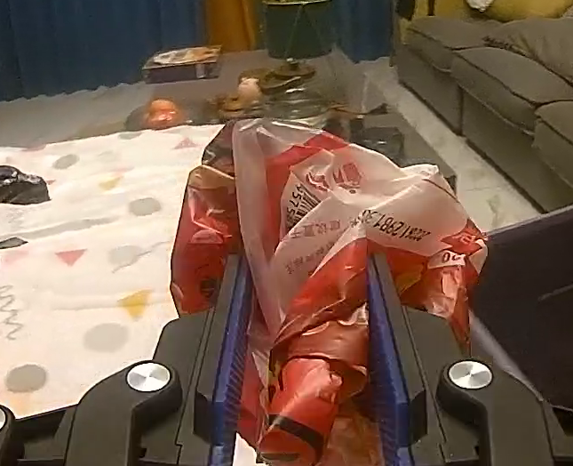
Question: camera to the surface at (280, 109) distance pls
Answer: The surface at (280, 109) sits about 38.5 inches away.

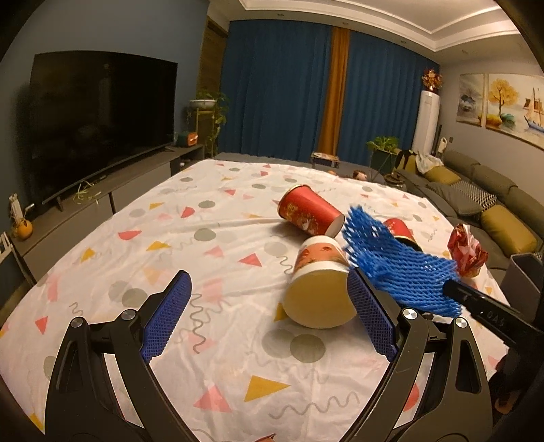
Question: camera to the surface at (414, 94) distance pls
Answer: The surface at (414, 94) sits about 89.7 inches away.

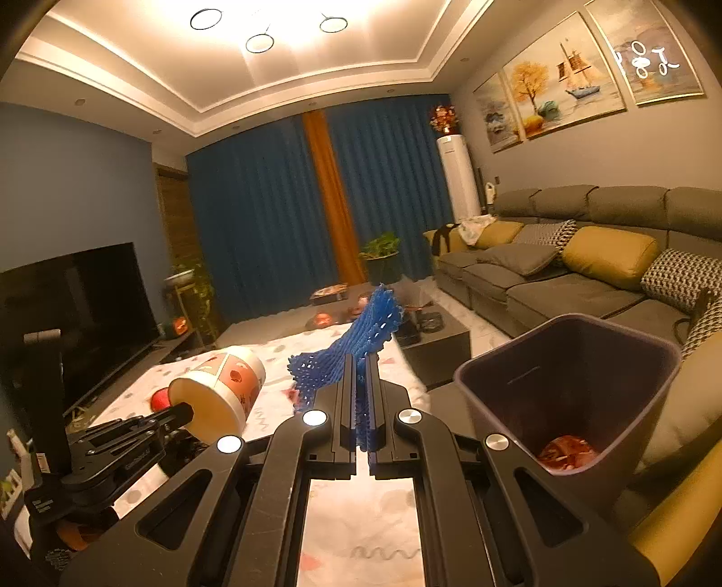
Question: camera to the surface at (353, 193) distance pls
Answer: The surface at (353, 193) sits about 124.4 inches away.

